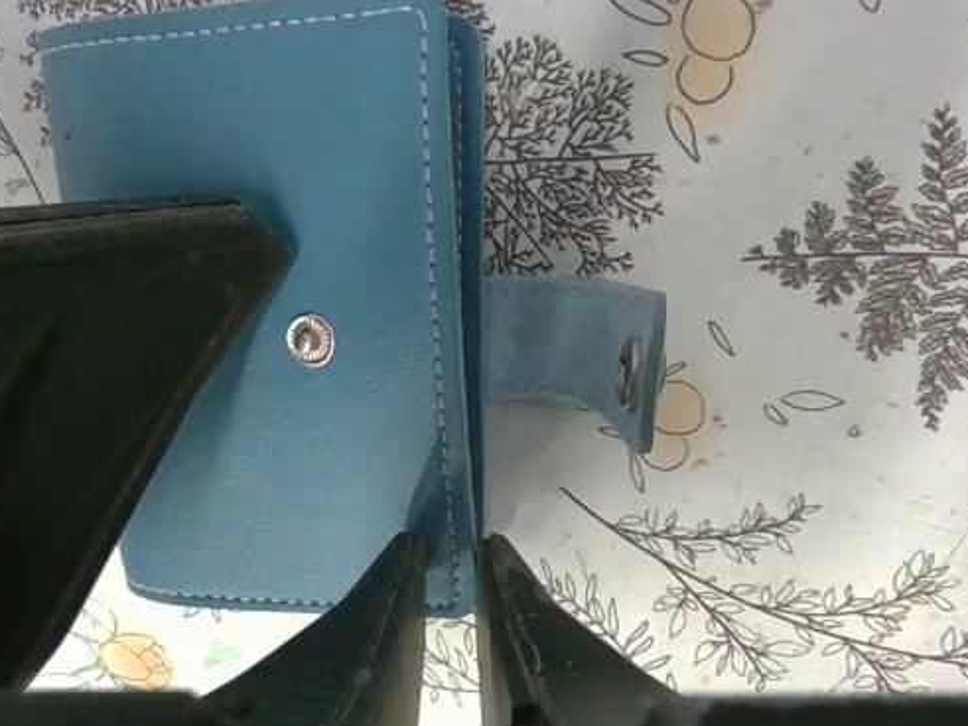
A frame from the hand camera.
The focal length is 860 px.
Question: fingertips—the flower-patterned table covering at (x=929, y=168) distance?
Answer: 9.6 centimeters away.

